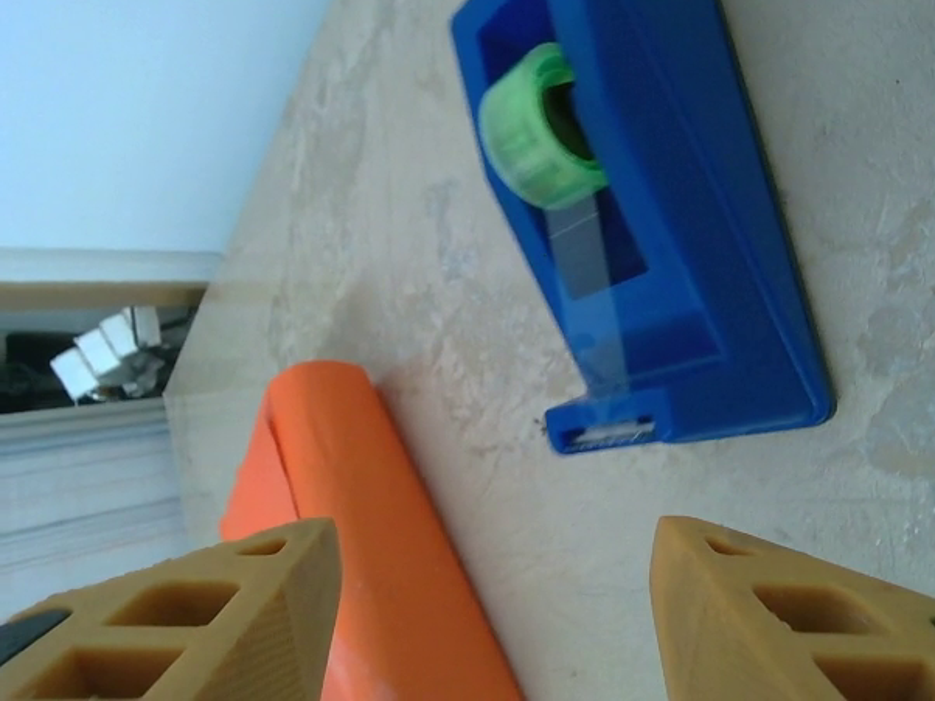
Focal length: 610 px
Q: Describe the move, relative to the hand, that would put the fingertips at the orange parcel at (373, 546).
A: 0.061 meters left, 0.158 meters down, 0.147 meters forward.
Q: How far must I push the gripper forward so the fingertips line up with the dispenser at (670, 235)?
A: Approximately 0.078 meters.
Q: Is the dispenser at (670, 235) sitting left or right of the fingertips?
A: Right.
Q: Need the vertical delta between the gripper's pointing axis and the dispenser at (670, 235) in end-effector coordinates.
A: 0.024 meters up.
